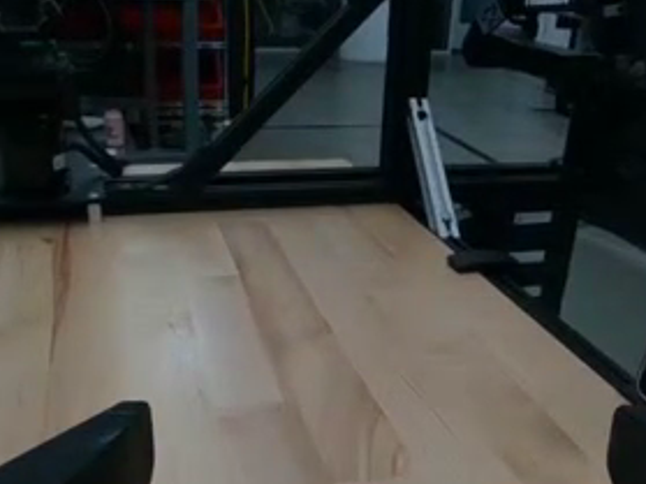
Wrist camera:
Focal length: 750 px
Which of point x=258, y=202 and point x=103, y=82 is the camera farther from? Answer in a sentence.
It would be point x=103, y=82.
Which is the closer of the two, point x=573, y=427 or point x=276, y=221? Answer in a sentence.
The closer one is point x=573, y=427.
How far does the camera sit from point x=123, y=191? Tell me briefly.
72.6 cm from the camera.
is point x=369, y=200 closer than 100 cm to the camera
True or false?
true
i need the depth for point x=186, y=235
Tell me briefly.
Looks like 68.2 cm.
